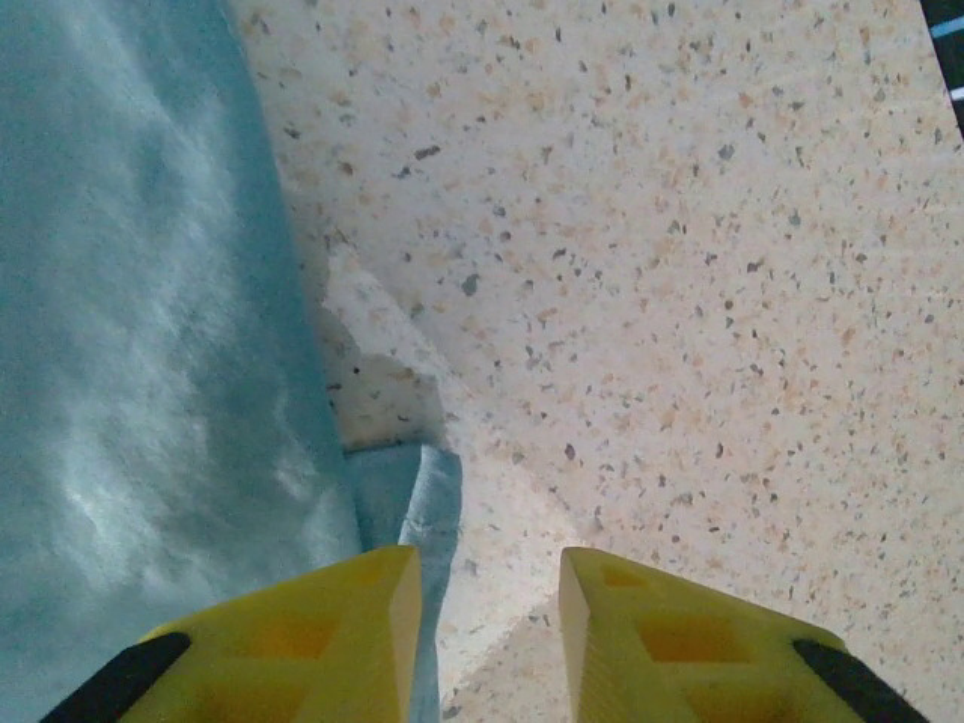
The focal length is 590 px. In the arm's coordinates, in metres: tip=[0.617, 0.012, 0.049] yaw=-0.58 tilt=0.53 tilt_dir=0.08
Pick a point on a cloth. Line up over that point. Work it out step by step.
Cloth: at (178, 478)
Going straight down, the gripper lands at: (431, 508)
Error right in the image ≈ -0.045 m
Error up in the image ≈ 0.012 m
Image right, in the arm's axes = (cos(yaw), sin(yaw)) = (cos(-0.58), sin(-0.58)) = (0.836, -0.548)
Image up, in the arm's axes = (-sin(yaw), cos(yaw)) = (0.548, 0.836)
Move = error right × image right + error up × image up = -0.045 × (0.836, -0.548) + 0.012 × (0.548, 0.836) = (-0.031, 0.035) m
New position = tip + move = (0.617, 0.012) + (-0.031, 0.035) = (0.586, 0.047) m
Length of the move = √((-0.031)² + 0.035²) = 0.047 m
Lined up before moving (within 0.02 m)? 0.047 ≥ 0.02, so no
